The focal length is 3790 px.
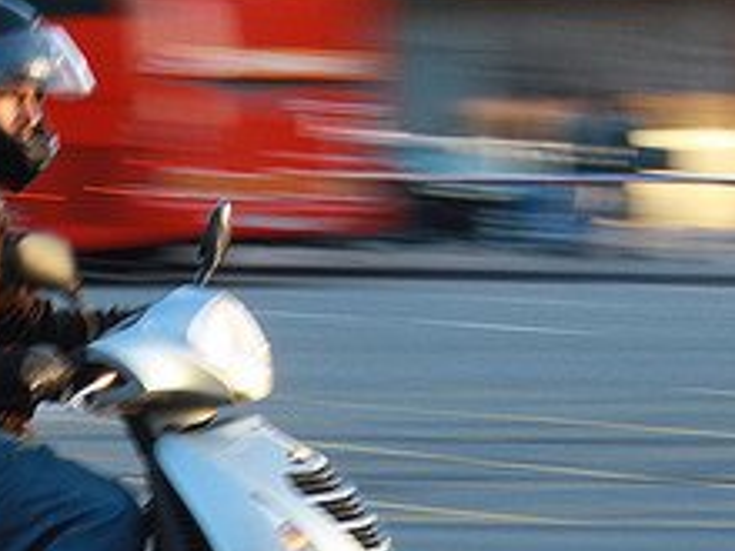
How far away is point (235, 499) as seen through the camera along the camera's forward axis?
557cm

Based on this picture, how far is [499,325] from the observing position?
22.2m

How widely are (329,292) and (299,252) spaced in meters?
5.74

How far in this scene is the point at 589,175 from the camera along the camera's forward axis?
3152cm

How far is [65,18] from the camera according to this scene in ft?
87.2

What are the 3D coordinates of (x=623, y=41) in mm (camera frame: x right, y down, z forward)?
(3541, -3240, 52860)

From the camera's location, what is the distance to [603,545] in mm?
11893

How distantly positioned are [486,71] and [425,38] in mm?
973

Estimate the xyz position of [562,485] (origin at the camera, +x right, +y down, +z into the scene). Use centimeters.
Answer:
(71, 76, 1371)

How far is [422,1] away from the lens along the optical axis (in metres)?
53.8

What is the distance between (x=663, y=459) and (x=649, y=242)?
15248 mm

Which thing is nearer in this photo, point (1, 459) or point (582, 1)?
point (1, 459)

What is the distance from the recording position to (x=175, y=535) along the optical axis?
18.4ft

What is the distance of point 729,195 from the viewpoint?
30.5 meters

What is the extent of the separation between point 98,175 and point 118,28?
3.42ft

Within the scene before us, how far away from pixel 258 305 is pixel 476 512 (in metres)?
11.7

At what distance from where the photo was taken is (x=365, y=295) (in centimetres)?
2552

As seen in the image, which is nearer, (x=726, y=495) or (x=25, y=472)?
(x=25, y=472)

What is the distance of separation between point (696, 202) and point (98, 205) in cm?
622

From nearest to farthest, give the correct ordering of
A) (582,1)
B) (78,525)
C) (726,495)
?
(78,525) < (726,495) < (582,1)

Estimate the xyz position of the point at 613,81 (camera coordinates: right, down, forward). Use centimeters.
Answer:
(342, -270, 5309)

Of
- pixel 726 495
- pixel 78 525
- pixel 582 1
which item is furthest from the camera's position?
pixel 582 1
